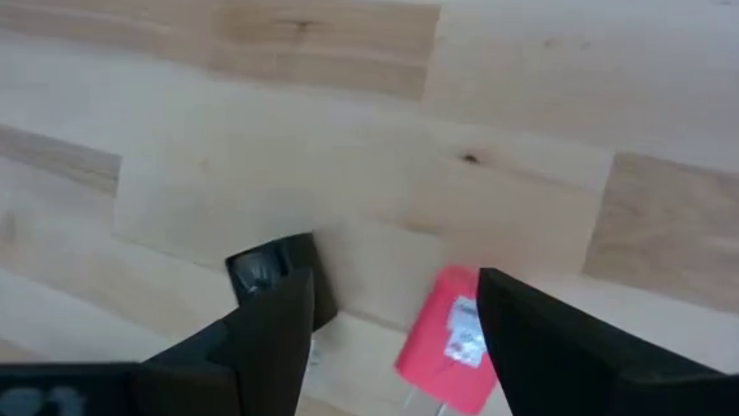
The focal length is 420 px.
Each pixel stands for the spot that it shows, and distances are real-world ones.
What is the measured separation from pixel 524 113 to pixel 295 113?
0.10m

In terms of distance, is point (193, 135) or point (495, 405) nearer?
point (495, 405)

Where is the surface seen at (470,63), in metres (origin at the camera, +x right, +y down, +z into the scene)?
(0.039, -0.056, 0.164)

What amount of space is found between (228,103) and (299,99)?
3.8cm

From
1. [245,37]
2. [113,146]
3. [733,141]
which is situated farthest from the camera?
[113,146]

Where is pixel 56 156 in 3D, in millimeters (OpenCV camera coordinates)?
(-182, -30, 236)

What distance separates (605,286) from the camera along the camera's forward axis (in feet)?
0.50

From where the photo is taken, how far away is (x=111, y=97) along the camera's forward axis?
0.728 feet

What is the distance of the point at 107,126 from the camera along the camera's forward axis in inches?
8.80

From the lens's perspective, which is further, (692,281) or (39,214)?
(39,214)

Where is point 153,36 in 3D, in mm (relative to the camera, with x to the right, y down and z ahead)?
(-111, -88, 211)

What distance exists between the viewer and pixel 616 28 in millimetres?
149

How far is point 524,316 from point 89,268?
9.54 inches

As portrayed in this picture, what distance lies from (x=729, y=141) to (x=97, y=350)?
309 millimetres

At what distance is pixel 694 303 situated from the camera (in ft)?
0.47

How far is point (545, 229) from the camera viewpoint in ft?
0.52

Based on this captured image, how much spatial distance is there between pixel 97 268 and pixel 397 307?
0.570 feet

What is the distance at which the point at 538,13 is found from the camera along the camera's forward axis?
0.513 ft

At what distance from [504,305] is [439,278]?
2.08 inches

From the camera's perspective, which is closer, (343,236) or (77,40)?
(343,236)

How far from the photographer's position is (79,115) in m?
0.23

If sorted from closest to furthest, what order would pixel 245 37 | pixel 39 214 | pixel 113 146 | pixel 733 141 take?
1. pixel 733 141
2. pixel 245 37
3. pixel 113 146
4. pixel 39 214

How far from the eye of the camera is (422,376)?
14.1cm
